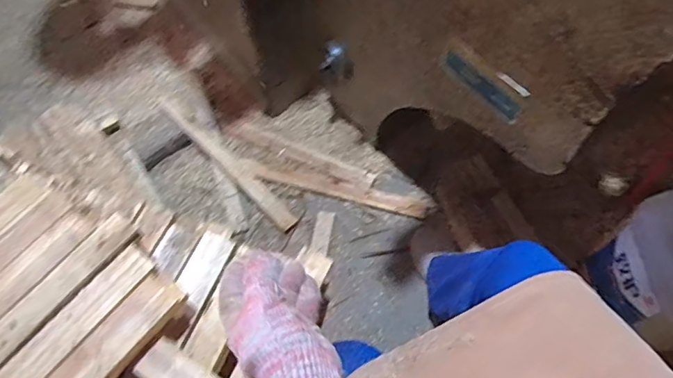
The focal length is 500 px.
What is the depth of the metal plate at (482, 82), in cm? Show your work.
Endpoints: (445, 54), (517, 115)
Real span ≈ 14.4 cm
Span in the image = √((517 − 445)² + (115 − 54)²) = 94 px
Distance = focal length × real span ÷ span in the image = 500 × 14.4 ÷ 94 = 76.6 cm
